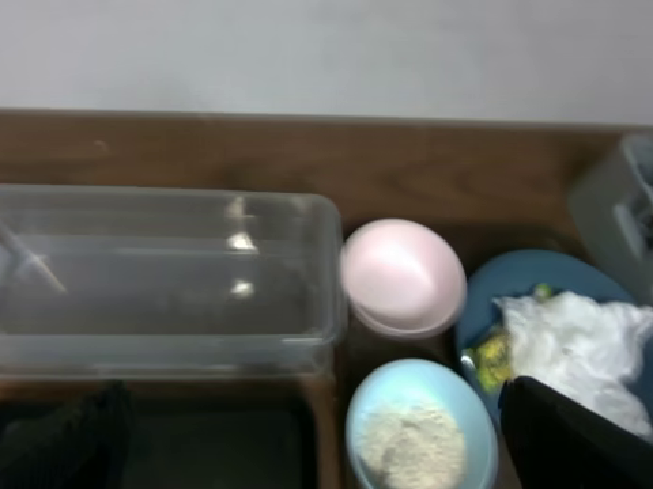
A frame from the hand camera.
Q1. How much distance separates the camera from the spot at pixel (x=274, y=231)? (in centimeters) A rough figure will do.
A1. Roughly 43 cm from the viewpoint.

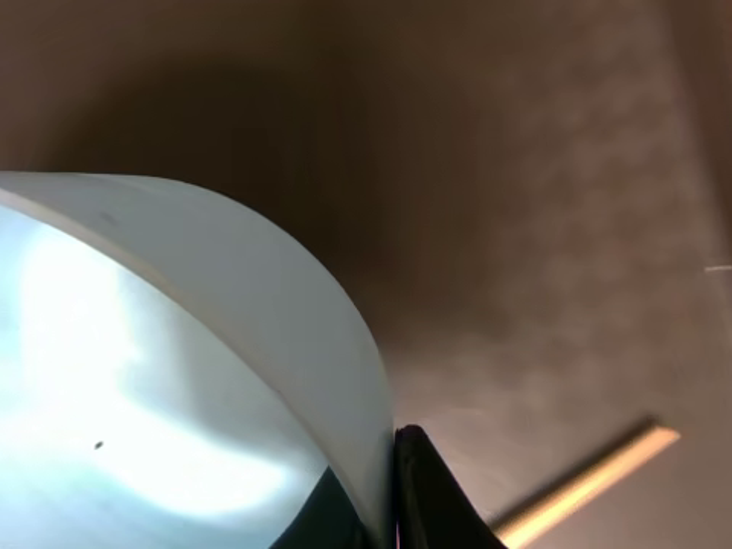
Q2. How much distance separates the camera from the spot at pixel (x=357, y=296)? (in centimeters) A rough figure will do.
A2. Roughly 16 cm from the viewpoint.

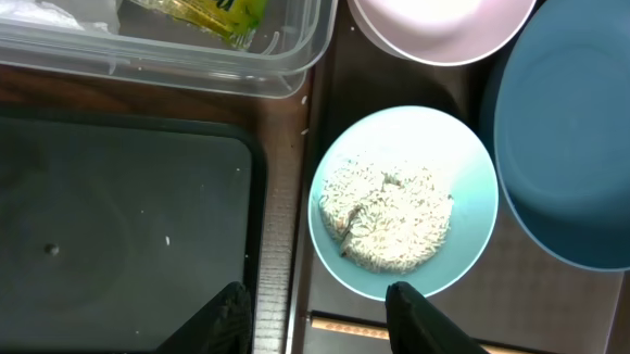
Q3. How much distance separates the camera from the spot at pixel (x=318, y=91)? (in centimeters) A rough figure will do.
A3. Roughly 24 cm from the viewpoint.

